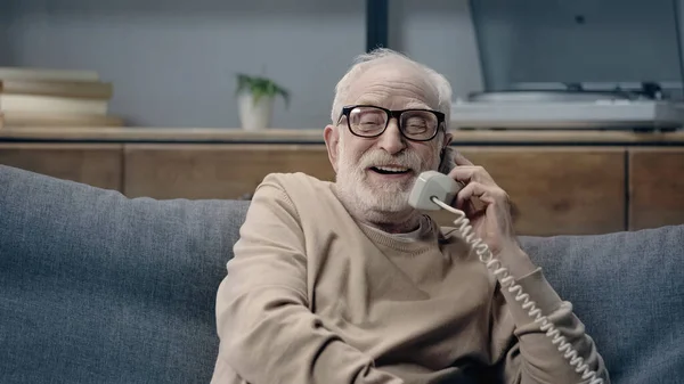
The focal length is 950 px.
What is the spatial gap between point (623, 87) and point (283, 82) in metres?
1.10

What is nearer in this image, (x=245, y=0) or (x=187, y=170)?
(x=187, y=170)

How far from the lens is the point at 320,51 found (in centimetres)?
319

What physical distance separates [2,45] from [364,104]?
6.49 ft

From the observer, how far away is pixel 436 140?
1.71 meters

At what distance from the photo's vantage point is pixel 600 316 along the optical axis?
1788 mm

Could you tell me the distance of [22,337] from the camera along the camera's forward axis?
163 centimetres

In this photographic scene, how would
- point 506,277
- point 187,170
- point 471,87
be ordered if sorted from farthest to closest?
point 471,87 > point 187,170 > point 506,277

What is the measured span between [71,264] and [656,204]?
161cm

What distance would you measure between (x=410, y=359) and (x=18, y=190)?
2.49ft

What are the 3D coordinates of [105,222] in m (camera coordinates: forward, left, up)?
(1.74, 0.43, -0.06)

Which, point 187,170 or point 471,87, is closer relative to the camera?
point 187,170

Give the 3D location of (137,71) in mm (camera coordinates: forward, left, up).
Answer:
(3221, 696, 411)

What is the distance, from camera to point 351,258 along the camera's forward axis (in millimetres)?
1635

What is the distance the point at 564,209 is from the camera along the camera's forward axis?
259cm

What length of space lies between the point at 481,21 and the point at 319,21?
21.3 inches

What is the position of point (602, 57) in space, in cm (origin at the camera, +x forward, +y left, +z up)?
(300, -83, 43)

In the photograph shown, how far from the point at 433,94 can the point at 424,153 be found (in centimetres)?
13

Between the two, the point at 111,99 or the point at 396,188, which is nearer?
the point at 396,188

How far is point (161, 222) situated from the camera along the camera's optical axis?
179 cm

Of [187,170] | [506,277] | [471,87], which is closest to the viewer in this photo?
[506,277]

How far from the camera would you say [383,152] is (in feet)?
5.42

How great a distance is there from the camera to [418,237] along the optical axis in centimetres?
175
